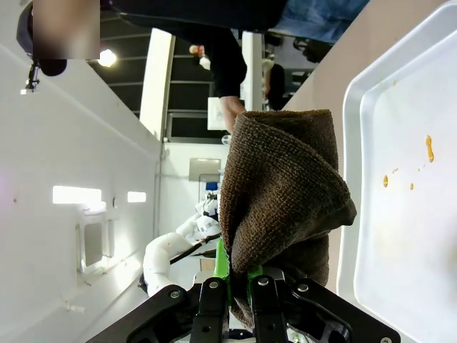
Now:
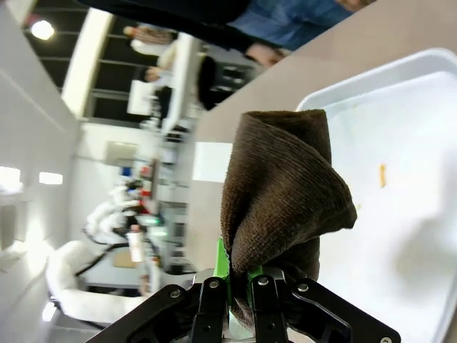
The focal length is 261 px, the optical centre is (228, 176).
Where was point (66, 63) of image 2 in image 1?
[139, 88]
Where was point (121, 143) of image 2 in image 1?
[203, 159]
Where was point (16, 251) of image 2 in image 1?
[102, 266]
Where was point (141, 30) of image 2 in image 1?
[204, 47]
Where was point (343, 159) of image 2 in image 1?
[392, 140]
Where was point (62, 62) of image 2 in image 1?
[134, 87]
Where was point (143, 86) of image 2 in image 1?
[217, 102]
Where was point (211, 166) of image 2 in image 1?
hidden
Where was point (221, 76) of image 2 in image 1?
[290, 82]
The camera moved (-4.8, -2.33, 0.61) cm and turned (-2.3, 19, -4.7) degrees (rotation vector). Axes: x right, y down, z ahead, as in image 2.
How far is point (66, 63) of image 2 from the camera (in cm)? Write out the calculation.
In image 1: (139, 88)
Lens distortion: too large to triangulate
Estimated depth ≈ 427.7 cm
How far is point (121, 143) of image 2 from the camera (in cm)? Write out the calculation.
In image 1: (203, 159)
Lens distortion: too large to triangulate
Estimated depth ≈ 509.9 cm
